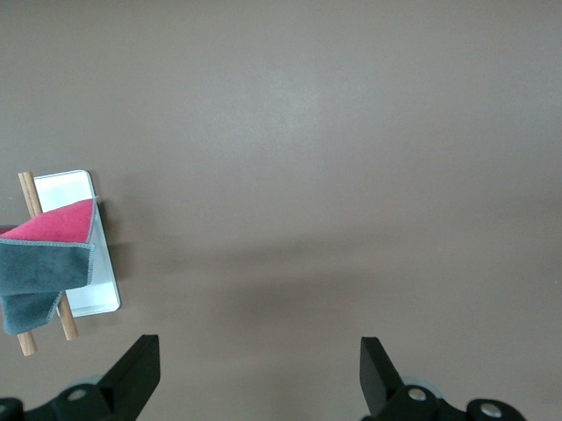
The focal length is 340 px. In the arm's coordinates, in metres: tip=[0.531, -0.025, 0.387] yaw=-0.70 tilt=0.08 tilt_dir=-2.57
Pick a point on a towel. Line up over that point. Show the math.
Towel: at (46, 252)
Spot straight below the gripper: (283, 213)
Gap right in the picture ≈ -0.306 m
Gap up in the picture ≈ -0.025 m
Picture right, in the arm's axes = (cos(yaw), sin(yaw)) = (cos(-0.70), sin(-0.70)) = (0.765, -0.644)
Picture up, in the arm's axes = (-sin(yaw), cos(yaw)) = (0.644, 0.765)
Move = gap right × picture right + gap up × picture up = -0.306 × (0.765, -0.644) + (-0.025) × (0.644, 0.765) = (-0.250, 0.178) m
Target = tip + move = (0.531, -0.025) + (-0.250, 0.178) = (0.281, 0.153) m
Length of the move = √((-0.250)² + 0.178²) = 0.307 m
Lined up before moving (within 0.02 m)? 0.307 ≥ 0.02, so no
